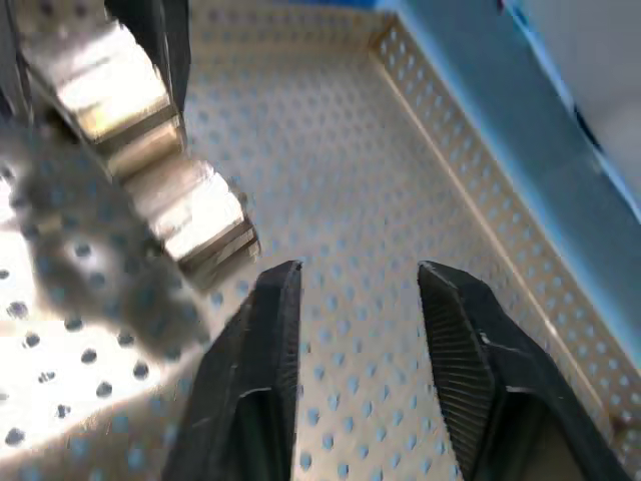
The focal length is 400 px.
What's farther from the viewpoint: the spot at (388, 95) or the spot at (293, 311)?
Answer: Farther: the spot at (388, 95)
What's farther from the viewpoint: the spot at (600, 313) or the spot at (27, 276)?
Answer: Farther: the spot at (600, 313)
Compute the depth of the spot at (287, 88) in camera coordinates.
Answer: Roughly 28.2 cm from the viewpoint.
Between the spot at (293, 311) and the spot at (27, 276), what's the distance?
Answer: My estimate is 13.9 cm.
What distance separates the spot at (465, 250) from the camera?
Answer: Somewhere near 31.4 cm.
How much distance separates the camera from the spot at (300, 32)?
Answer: The depth is 28.9 cm.
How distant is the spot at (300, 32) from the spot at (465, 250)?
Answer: Somewhere around 20.9 cm.
